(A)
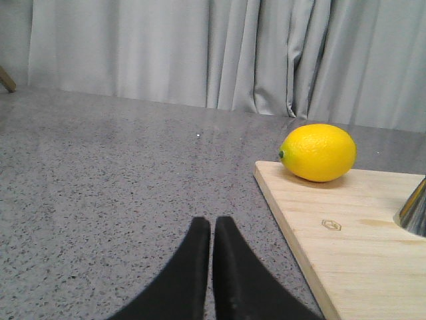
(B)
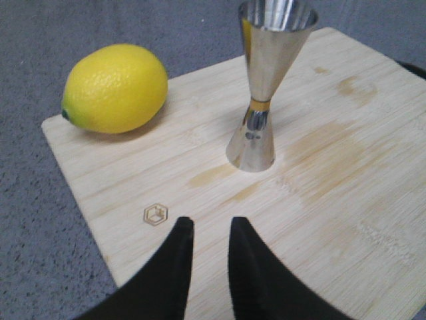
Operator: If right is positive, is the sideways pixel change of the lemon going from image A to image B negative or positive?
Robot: negative
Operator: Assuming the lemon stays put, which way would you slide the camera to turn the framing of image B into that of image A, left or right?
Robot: left
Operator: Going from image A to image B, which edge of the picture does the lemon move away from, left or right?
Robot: right
